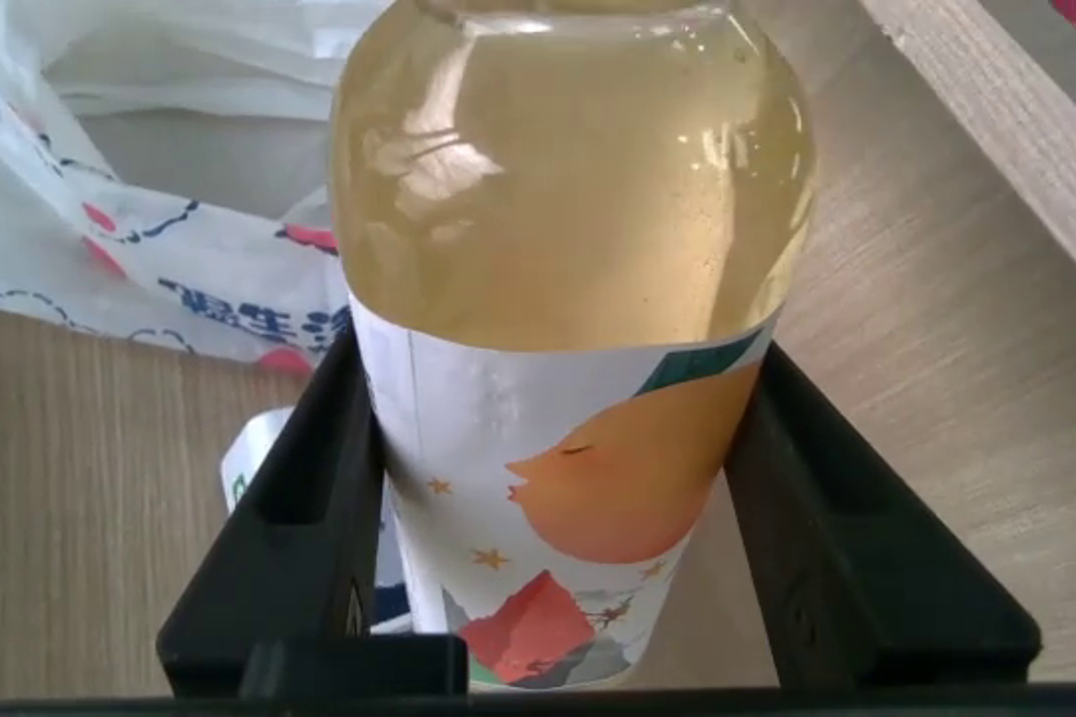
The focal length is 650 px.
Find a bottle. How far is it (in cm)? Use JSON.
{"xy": [572, 158], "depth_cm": 7.2}
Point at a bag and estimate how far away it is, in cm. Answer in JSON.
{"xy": [32, 230], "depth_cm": 27.0}
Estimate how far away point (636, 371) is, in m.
0.078
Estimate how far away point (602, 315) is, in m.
0.075
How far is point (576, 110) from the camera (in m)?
0.073
